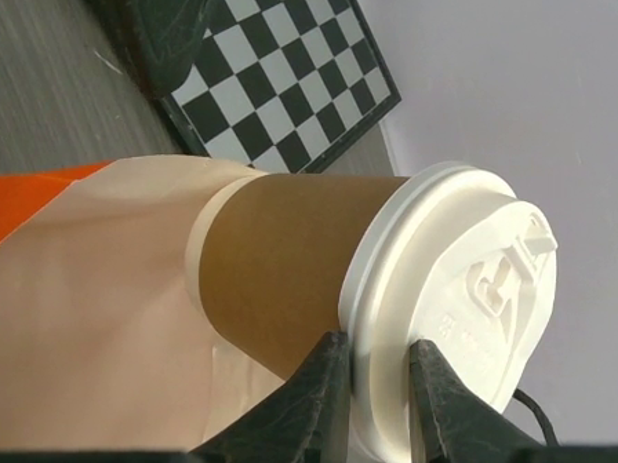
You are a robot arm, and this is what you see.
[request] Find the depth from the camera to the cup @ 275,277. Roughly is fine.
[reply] Seen from the camera, the cup @ 275,277 lies at a depth of 7 inches.
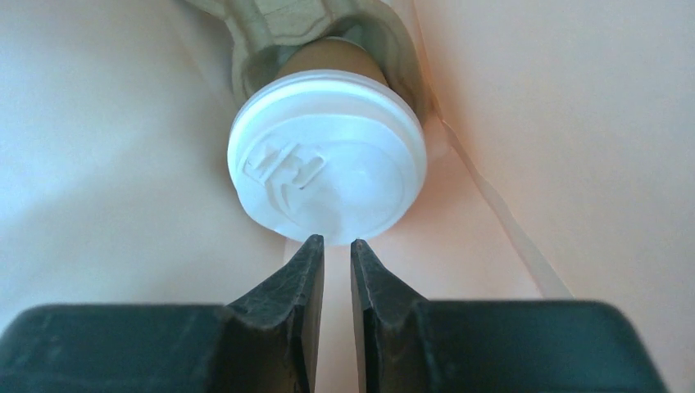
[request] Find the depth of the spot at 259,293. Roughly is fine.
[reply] Seen from the camera, the spot at 259,293 lies at a depth of 3 inches.
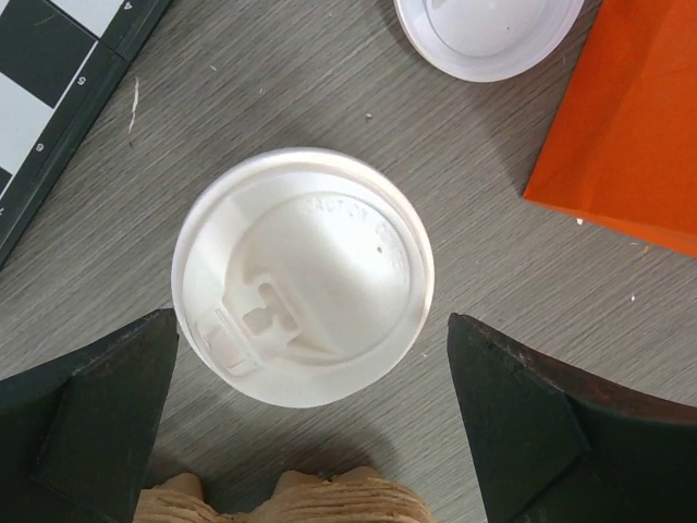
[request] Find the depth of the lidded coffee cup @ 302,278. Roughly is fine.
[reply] Seen from the camera, the lidded coffee cup @ 302,278 lies at a depth of 6 inches.
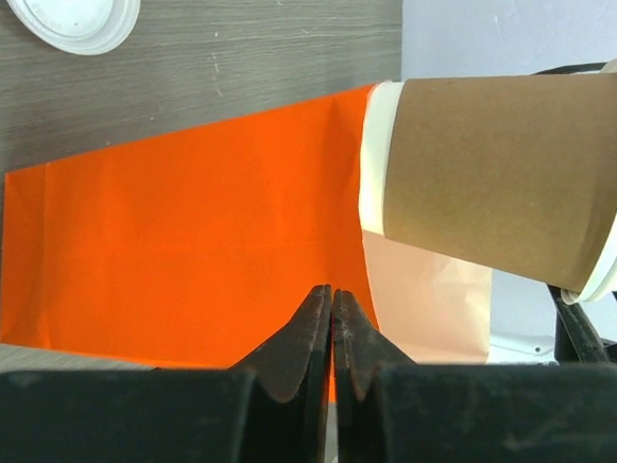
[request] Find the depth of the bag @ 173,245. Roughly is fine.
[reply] Seen from the camera, the bag @ 173,245 lies at a depth of 9 inches.
